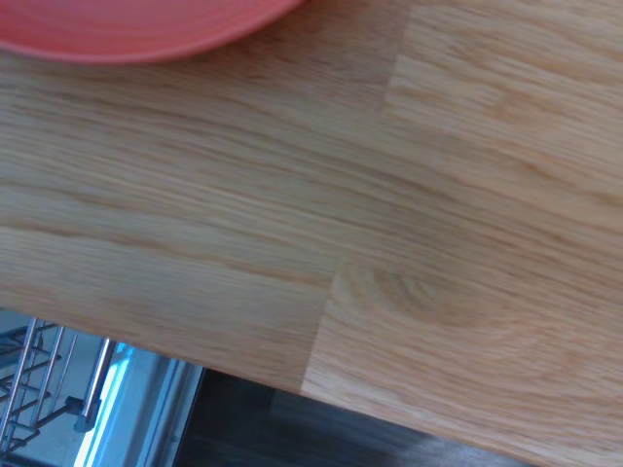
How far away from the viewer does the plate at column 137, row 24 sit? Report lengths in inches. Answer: 10.0 inches.
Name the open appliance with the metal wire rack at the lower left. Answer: A dishwasher
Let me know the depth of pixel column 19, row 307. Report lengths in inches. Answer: 10.7 inches.
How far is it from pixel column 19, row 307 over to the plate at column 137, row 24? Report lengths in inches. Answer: 5.5 inches.
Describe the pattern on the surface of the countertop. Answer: It has streaky wood grain in light and darker brown, with visible seams between the pieces.
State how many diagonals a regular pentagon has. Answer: A regular pentagon has five diagonals.
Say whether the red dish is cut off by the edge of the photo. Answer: Yes, it is cut off.
